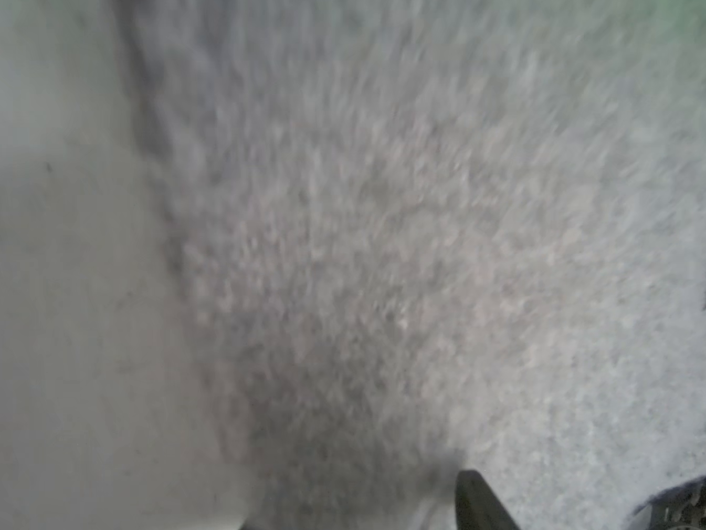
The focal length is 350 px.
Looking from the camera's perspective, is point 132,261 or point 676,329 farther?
point 676,329

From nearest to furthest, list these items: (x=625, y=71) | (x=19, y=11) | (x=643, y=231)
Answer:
(x=19, y=11), (x=625, y=71), (x=643, y=231)

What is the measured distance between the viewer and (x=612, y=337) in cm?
11.5

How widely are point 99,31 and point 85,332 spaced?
5.7 centimetres

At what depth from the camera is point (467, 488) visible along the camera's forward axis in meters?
0.080

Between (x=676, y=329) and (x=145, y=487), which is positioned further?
(x=676, y=329)

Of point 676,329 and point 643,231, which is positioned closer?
point 643,231

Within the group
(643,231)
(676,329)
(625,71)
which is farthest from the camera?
(676,329)

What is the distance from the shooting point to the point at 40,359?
0.073 meters

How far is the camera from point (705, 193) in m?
0.116

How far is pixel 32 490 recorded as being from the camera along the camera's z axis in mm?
76

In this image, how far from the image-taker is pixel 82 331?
7.6 centimetres

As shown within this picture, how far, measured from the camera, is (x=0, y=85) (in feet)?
0.201

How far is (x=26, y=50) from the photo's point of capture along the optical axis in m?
0.062

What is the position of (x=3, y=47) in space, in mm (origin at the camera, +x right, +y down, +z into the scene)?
(-62, -36, 61)

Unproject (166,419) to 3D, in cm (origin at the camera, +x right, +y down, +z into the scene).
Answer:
(-4.7, 3.6, 8.7)

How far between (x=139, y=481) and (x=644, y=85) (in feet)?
0.510

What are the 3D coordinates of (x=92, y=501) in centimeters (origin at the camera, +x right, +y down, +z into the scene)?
(-6.3, 5.3, 8.3)

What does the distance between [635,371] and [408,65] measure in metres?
0.136

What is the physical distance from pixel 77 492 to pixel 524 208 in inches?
4.71

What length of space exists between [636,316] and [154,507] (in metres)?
0.154

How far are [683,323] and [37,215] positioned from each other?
0.206 metres

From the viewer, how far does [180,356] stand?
86 millimetres
